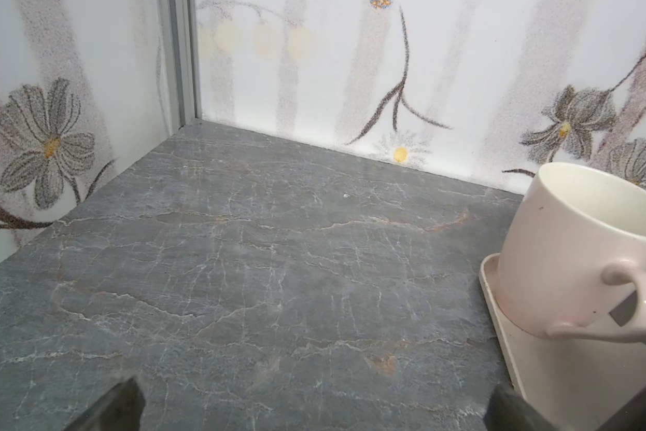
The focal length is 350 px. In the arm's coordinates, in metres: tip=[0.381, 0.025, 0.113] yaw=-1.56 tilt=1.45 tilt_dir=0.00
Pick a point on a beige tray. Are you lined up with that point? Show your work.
Beige tray: pixel (576, 379)
Spot straight below the gripper: below the picture
Offset right in the picture ≈ 0.183 m
Offset up in the picture ≈ 0.074 m
Picture right, in the arm's axes = (cos(yaw), sin(yaw)) = (cos(-1.56), sin(-1.56)) = (0.011, -1.000)
Picture up, in the arm's axes = (-sin(yaw), cos(yaw)) = (1.000, 0.011)
Move = offset right × picture right + offset up × picture up = 0.183 × (0.011, -1.000) + 0.074 × (1.000, 0.011) = (0.076, -0.182) m
Target = tip + move = (0.381, 0.025) + (0.076, -0.182) = (0.457, -0.157) m
Distance to move = √(0.076² + (-0.182)²) = 0.197 m
Lined up (within 0.02 m)? 0.197 ≥ 0.02, so no
